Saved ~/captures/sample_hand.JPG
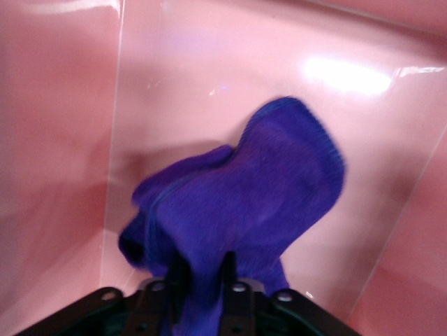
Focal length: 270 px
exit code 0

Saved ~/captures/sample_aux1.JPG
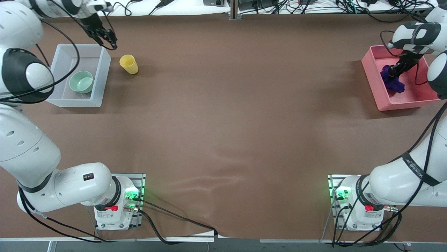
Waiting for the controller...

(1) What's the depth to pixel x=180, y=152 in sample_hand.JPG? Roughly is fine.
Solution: 187 mm.
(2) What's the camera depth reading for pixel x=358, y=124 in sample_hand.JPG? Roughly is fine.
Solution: 179 mm.
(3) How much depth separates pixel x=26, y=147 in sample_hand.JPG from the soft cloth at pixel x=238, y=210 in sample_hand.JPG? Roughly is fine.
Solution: 33 mm.
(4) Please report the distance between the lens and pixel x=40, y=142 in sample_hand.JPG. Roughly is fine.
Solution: 119 mm.
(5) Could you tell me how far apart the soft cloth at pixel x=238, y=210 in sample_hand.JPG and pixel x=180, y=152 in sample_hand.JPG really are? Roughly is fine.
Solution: 65 mm.
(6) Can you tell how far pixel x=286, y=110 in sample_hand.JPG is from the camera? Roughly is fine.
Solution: 169 mm.
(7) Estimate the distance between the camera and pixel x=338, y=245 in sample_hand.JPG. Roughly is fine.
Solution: 213 mm.
